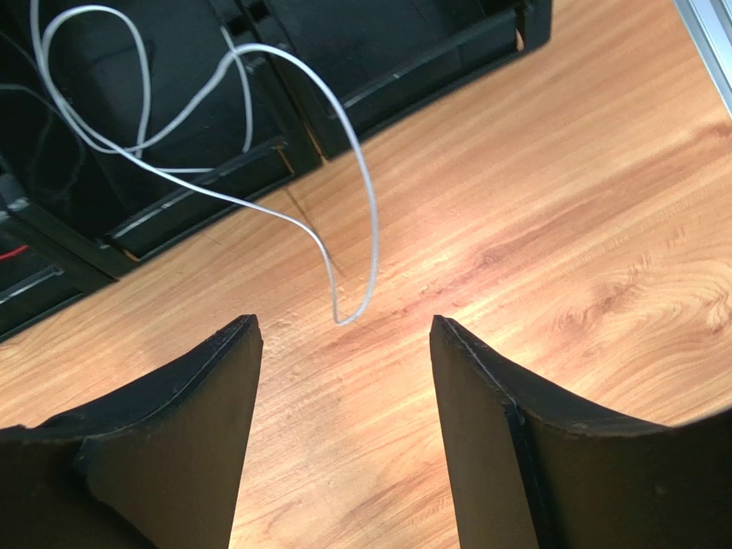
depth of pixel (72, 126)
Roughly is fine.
26 centimeters
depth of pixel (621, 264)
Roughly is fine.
28 centimeters
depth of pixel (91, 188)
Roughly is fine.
25 centimeters
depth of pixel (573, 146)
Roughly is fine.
27 centimeters
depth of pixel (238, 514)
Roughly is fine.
29 centimeters
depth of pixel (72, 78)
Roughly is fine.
26 centimeters
